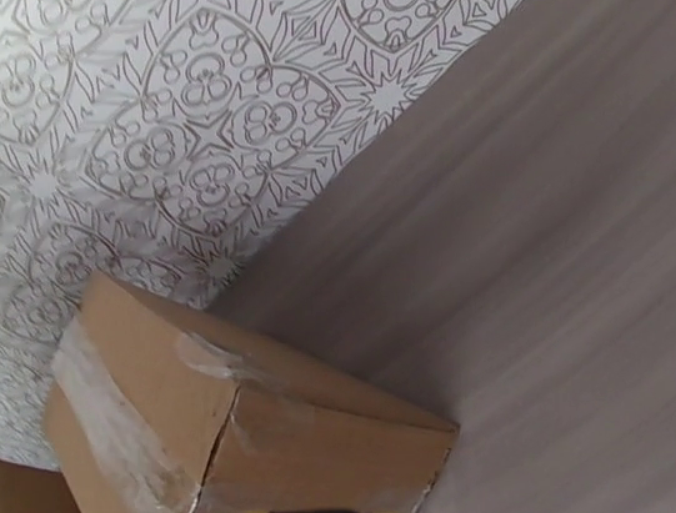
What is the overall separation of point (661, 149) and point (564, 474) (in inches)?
7.64

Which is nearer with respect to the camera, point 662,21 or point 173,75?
point 662,21

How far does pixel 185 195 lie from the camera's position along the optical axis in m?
0.47

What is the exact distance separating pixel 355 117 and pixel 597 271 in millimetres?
268

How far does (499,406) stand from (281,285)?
9.44 inches

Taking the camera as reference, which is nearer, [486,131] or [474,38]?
[486,131]

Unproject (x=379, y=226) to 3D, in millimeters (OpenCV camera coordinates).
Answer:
(32, -23, 407)

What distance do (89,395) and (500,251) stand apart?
271mm

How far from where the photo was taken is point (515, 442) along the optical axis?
266 millimetres

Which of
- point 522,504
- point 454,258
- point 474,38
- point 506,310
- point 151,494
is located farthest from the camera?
point 474,38

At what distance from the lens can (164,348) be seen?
239mm

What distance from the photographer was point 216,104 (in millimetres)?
416

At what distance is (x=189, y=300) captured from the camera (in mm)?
565

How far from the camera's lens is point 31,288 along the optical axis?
1.606ft

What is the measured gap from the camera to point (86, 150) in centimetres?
40.7

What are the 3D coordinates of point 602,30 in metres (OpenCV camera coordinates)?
(0.192, -0.165, 0.314)

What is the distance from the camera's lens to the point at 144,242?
1.619 feet

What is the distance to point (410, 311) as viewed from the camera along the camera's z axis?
35.4 centimetres

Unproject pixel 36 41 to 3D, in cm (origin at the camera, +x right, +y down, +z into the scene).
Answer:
(-23.2, -16.9, 32.6)

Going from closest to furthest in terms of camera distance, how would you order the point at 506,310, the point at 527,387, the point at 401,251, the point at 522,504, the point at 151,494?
the point at 151,494 < the point at 522,504 < the point at 527,387 < the point at 506,310 < the point at 401,251

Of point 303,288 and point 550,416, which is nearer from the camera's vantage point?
point 550,416

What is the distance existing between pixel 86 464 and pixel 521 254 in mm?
292

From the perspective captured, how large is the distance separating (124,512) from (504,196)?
295 mm
